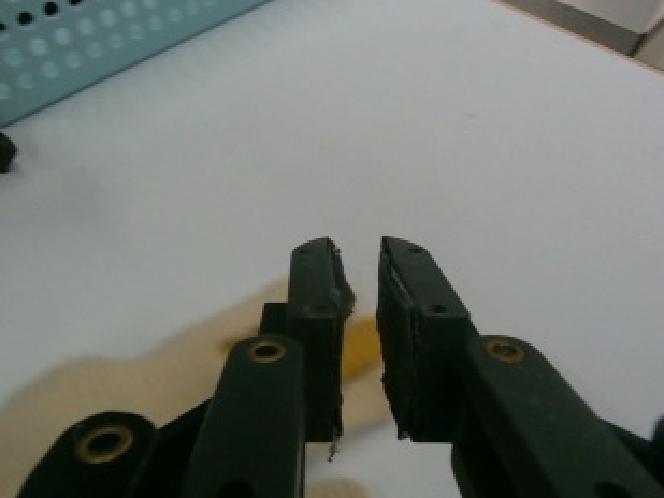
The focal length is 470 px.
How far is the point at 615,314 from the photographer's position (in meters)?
0.213

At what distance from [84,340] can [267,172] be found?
4.95 inches

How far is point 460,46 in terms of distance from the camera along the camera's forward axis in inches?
13.33

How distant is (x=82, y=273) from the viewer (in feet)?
0.724

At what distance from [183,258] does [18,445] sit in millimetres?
101

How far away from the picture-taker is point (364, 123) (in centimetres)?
28.8

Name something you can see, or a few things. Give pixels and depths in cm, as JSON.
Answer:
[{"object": "basket wall", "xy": [78, 48], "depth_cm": 27.8}]

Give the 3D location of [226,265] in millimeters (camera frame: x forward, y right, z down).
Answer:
(226, -51, 8)

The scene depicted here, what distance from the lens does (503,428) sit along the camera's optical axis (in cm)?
6.2

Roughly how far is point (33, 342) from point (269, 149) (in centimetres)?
15.6

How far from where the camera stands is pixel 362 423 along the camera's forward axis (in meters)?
0.183

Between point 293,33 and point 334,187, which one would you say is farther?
point 293,33

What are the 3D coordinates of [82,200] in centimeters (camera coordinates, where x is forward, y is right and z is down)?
(24.6, -13.4, -2.6)

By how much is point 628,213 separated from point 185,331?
0.232 meters

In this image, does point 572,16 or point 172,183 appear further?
point 572,16

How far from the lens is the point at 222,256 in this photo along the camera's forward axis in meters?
0.229

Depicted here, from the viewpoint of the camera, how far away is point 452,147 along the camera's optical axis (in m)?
0.279

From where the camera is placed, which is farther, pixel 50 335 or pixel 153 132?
pixel 153 132
